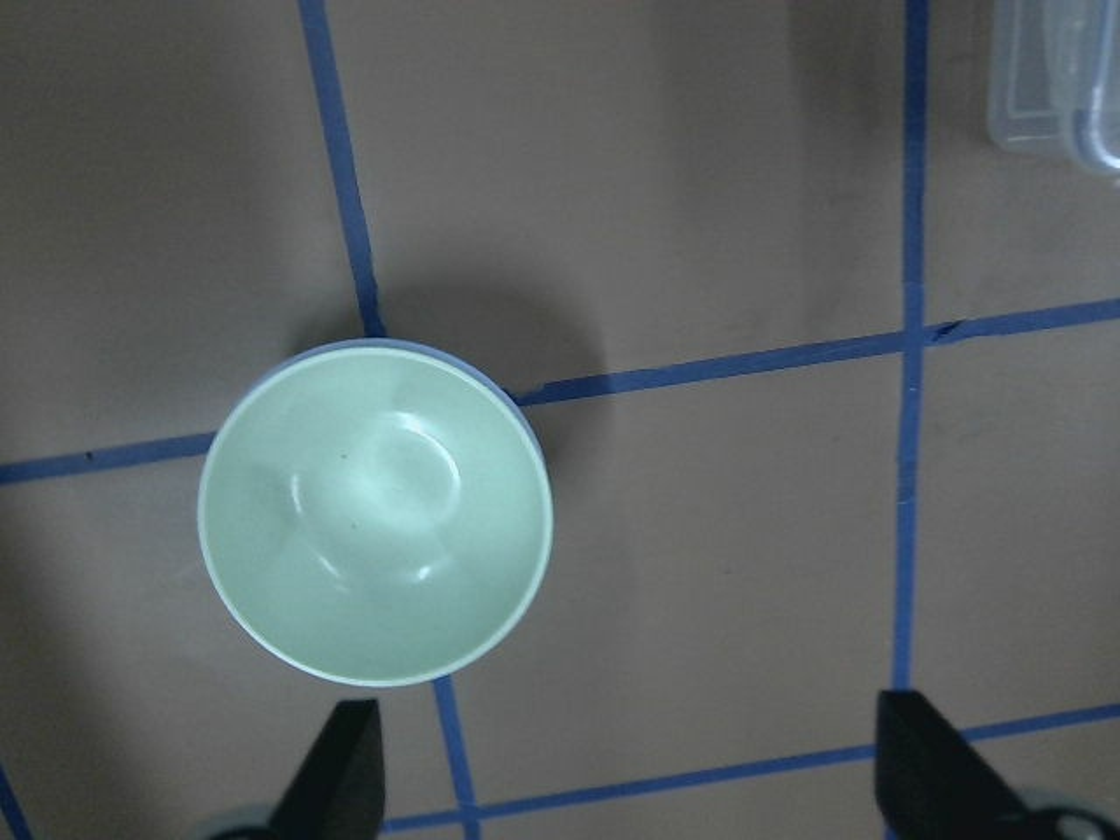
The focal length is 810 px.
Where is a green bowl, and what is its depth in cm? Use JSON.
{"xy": [375, 497], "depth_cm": 37.2}
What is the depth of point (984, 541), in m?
0.42
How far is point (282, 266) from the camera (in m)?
0.35
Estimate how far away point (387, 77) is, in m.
0.33
